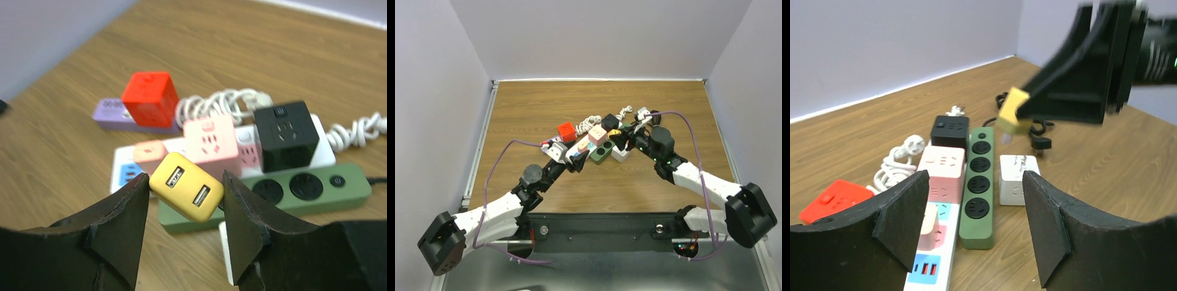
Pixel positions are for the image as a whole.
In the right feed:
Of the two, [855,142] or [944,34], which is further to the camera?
[944,34]

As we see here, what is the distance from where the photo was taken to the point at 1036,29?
824mm

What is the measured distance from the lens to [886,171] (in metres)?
0.360

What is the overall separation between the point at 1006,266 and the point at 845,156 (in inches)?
14.18

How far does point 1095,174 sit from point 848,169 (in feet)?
1.522

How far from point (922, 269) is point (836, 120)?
427 millimetres

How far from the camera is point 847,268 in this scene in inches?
2.52

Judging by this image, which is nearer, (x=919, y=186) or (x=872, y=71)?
(x=919, y=186)

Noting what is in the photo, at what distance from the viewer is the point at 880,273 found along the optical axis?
82 mm

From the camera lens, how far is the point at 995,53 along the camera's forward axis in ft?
2.825

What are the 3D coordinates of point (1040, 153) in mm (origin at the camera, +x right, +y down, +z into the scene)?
(114, 10, 488)

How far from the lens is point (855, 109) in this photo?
1.895 ft

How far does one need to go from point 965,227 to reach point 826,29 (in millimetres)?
501

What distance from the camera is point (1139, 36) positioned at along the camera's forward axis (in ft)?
0.618

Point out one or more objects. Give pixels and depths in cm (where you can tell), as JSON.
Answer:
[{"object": "matte green strip", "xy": [978, 182], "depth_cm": 38.3}, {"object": "small white adapter", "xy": [1018, 179]}]

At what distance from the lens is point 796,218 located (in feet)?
1.156

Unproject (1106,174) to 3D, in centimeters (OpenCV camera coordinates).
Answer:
(23.4, 5.0, 45.4)

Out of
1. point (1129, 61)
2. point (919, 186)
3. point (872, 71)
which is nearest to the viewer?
point (919, 186)
